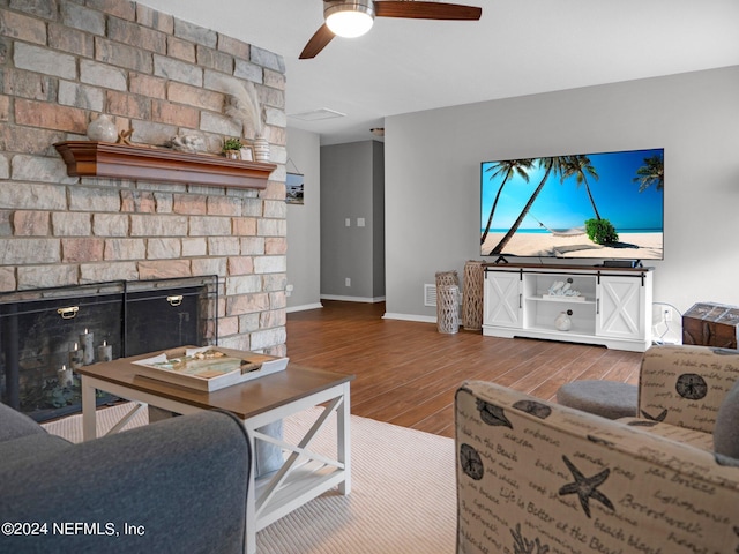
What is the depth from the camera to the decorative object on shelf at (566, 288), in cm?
517.6
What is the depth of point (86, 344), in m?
3.11
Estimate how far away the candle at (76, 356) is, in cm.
305.7
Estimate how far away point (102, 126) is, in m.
2.96
